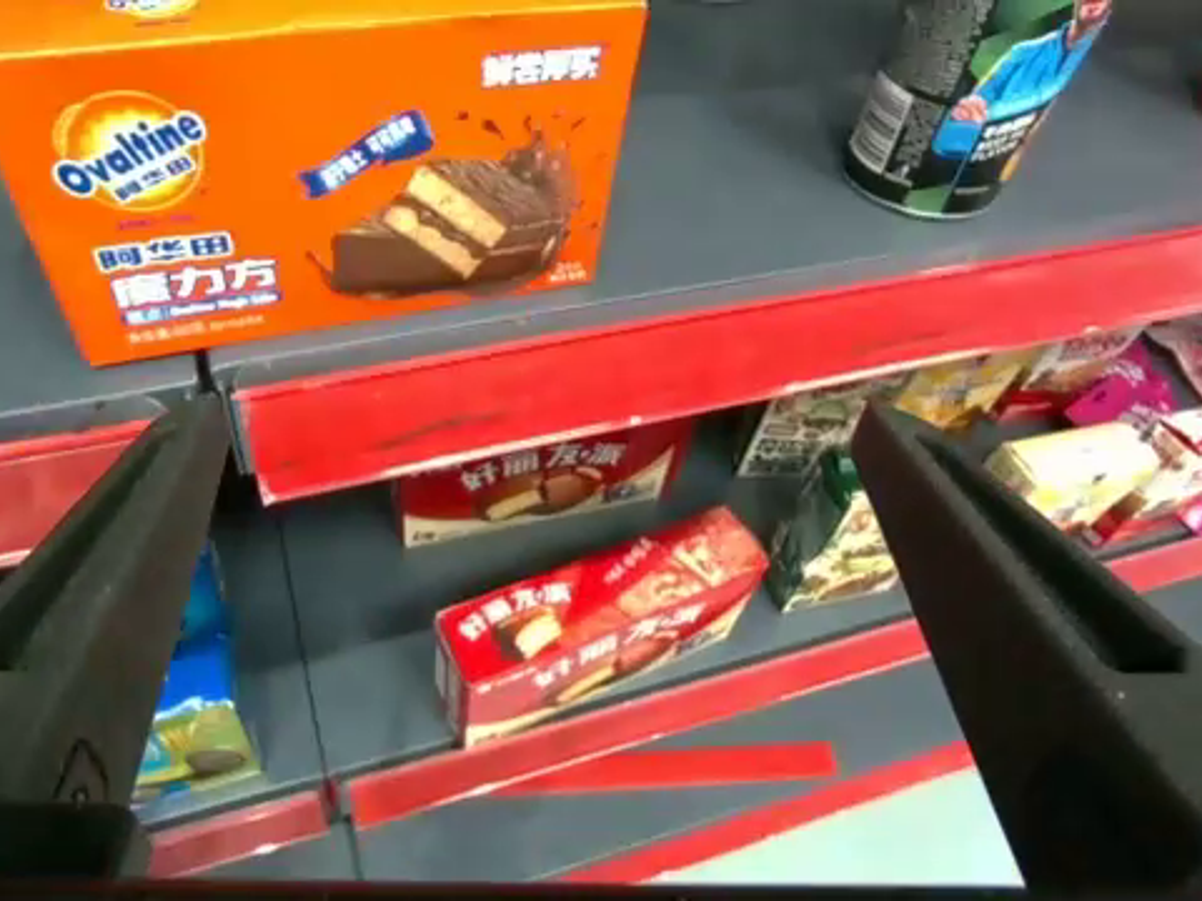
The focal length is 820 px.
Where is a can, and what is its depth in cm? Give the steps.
Position in the image: (987, 53)
Opposite edges: (890, 58), (1043, 121)
Apparent size = sqrt((1043 - 890)^2 + (121 - 58)^2) = 165 px
Physical size: about 6.5 cm
Depth = focal length * physical size / apparent size = 820 * 6.5 / 165 = 32.3 cm
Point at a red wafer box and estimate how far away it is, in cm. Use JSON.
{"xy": [587, 624], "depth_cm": 56.4}
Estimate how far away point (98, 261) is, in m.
0.243
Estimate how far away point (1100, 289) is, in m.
0.366
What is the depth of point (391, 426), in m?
0.294
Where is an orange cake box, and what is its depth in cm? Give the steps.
Position in the image: (294, 163)
Opposite edges: (6, 182), (612, 182)
Apparent size = 612 - 6 = 606 px
Physical size: about 18.0 cm
Depth = focal length * physical size / apparent size = 820 * 18.0 / 606 = 24.4 cm
